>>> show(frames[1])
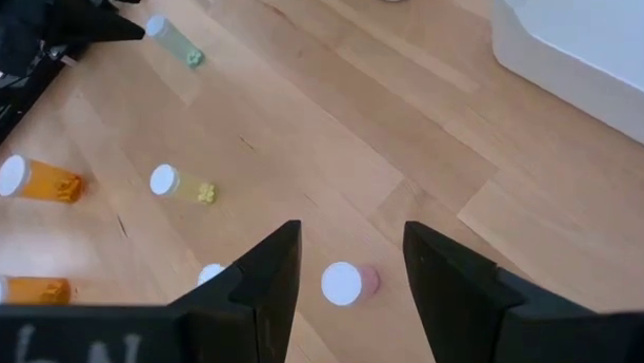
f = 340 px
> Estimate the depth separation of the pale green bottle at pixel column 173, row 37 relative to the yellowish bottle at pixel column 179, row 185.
67 mm
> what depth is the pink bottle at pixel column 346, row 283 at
210 mm
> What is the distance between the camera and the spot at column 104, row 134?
421 mm
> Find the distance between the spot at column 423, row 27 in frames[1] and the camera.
302 mm
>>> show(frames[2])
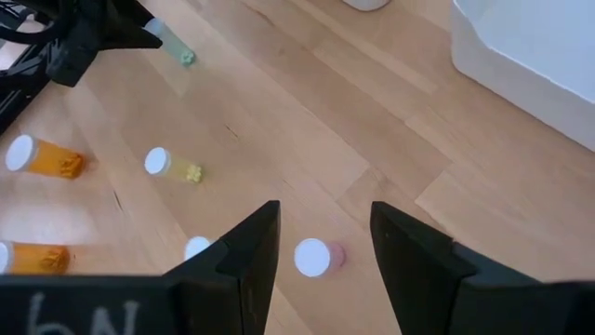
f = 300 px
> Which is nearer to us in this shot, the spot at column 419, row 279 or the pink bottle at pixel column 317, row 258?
the spot at column 419, row 279
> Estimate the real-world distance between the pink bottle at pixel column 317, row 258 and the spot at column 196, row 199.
176 mm
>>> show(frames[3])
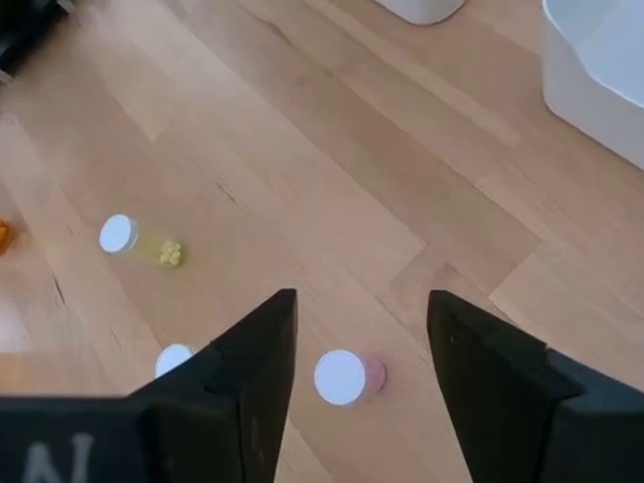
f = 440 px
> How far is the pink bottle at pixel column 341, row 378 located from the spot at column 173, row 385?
159 mm
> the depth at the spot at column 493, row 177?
275 mm
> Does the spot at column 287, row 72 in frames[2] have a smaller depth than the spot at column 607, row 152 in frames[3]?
no
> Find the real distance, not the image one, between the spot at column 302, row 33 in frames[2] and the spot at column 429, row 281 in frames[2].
325 mm
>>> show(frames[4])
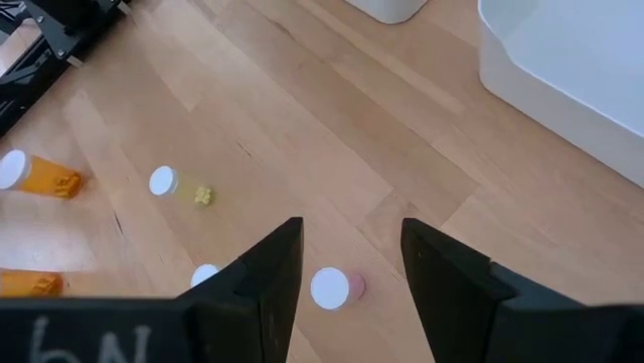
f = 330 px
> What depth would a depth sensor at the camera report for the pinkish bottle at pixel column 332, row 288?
210 mm
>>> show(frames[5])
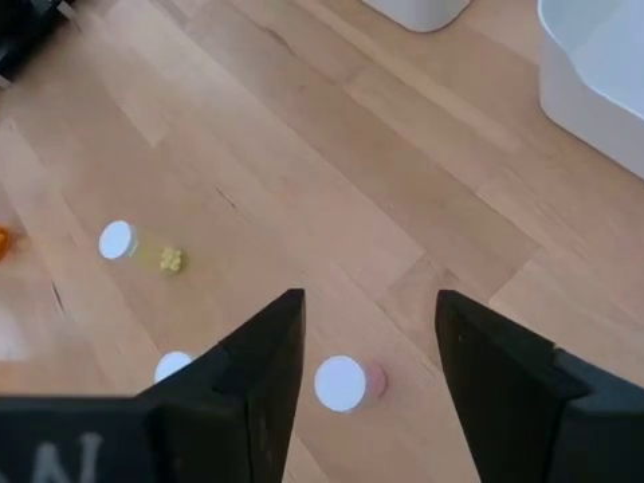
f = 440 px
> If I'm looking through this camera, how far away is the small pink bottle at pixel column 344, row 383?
210 mm
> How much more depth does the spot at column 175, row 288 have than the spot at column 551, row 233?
77 mm
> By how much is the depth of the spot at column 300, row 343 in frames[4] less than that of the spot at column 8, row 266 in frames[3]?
131 mm
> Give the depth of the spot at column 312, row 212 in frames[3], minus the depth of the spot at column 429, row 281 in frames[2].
241 mm
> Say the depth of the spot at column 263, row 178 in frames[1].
322 mm
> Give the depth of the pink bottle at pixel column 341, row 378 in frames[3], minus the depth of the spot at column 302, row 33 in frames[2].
-130 mm
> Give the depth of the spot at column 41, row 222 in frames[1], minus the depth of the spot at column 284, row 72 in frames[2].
88 mm
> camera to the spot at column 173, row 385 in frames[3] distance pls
62 mm
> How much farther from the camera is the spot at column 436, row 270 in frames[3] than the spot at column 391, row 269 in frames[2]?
183 mm
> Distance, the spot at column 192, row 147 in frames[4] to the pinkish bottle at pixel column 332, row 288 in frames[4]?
241 mm
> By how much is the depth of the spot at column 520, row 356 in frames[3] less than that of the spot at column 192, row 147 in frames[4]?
292 mm
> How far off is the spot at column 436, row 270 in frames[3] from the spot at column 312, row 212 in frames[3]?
96 mm
